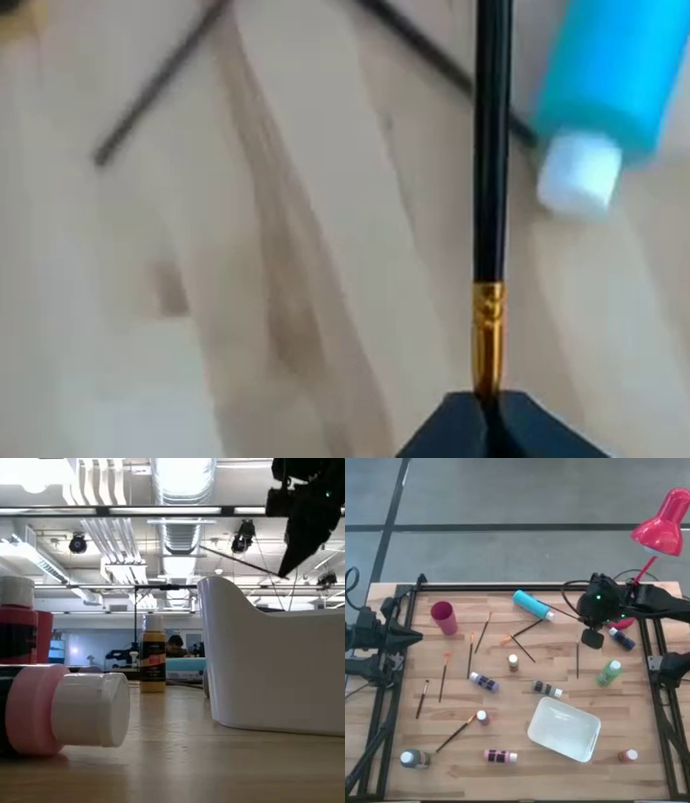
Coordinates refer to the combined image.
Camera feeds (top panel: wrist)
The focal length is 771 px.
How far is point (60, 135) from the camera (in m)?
0.29
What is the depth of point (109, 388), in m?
0.27
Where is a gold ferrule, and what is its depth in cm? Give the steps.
Position in the image: (486, 316)
Endpoints: (488, 282), (488, 395)
Span in the image = 395 - 282 = 113 px
Actual span ≈ 1.5 cm
Distance = focal length * actual span / span in the image = 771 * 1.5 / 113 = 10.2 cm
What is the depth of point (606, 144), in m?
0.28
